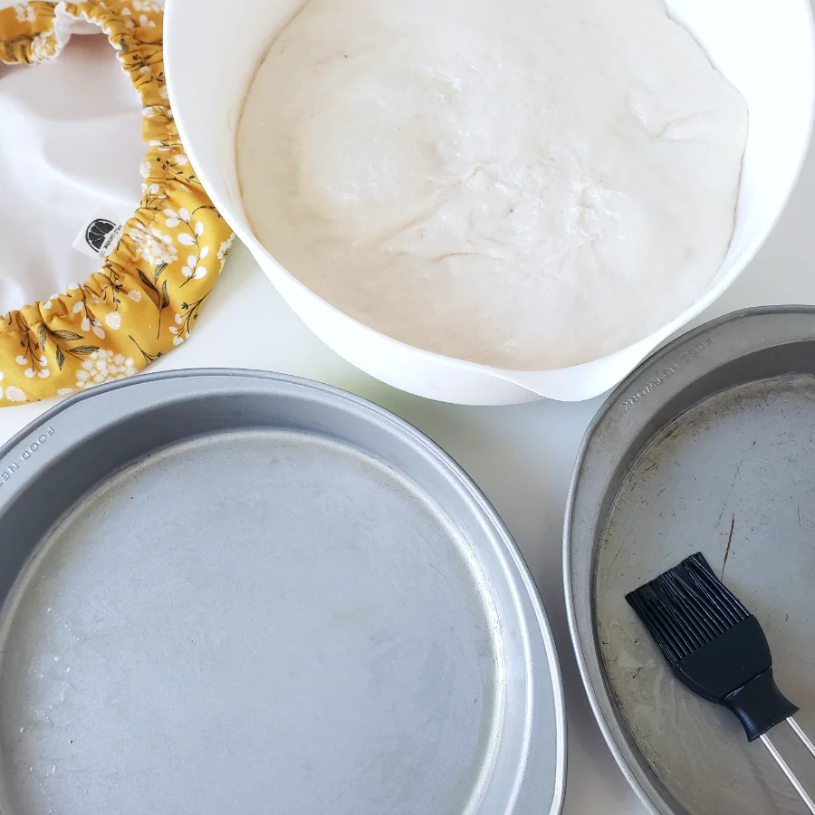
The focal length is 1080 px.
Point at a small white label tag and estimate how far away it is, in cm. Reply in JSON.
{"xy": [99, 234], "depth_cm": 47.2}
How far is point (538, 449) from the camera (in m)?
0.460
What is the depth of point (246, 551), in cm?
43.8
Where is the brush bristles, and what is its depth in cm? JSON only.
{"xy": [686, 608], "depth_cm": 41.3}
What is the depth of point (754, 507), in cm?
43.5
